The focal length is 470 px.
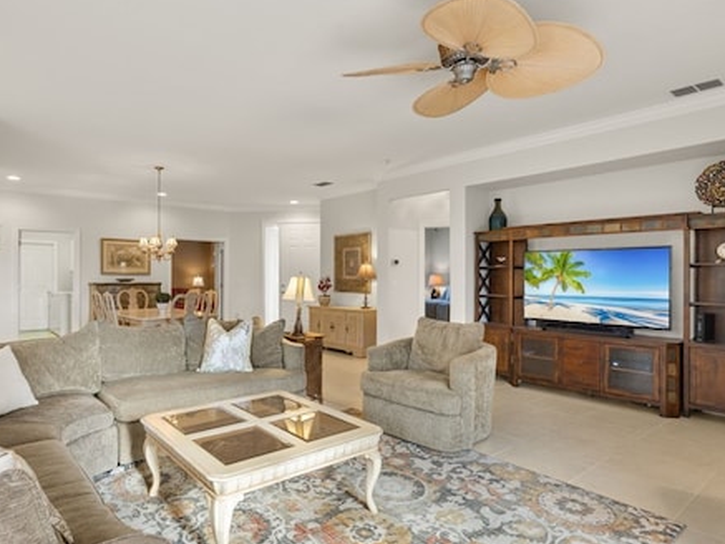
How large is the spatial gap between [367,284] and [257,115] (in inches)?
148

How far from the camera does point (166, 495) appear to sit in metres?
2.41

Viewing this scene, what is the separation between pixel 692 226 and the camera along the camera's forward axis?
4334mm

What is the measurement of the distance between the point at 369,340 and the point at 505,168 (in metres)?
3.11

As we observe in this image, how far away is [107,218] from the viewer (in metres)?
7.30

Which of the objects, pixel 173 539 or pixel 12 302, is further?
pixel 12 302

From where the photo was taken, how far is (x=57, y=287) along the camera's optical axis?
7.45 m

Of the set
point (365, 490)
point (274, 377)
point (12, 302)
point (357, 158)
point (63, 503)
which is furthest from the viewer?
point (12, 302)

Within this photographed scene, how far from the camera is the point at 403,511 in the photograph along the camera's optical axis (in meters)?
2.41

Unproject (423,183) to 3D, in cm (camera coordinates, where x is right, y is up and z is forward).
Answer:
(68, 105, 573)

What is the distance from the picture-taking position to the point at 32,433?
6.94ft

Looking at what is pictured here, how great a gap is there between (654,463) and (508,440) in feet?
2.86

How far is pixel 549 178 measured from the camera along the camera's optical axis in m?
5.16

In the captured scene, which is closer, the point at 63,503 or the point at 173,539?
the point at 63,503

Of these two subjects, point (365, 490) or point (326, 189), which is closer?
point (365, 490)

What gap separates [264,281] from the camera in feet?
29.7

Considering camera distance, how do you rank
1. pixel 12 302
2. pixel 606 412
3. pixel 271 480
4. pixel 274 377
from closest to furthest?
pixel 271 480, pixel 274 377, pixel 606 412, pixel 12 302

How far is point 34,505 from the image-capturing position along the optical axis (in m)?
0.91

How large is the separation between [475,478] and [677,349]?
8.62 ft

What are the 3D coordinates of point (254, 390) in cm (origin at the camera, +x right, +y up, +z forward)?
(-81, -87, 333)

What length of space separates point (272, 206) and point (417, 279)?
11.3 feet

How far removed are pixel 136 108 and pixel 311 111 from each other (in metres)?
1.40

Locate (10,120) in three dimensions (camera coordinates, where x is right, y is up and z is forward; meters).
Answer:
(-3.03, 1.31, 3.69)
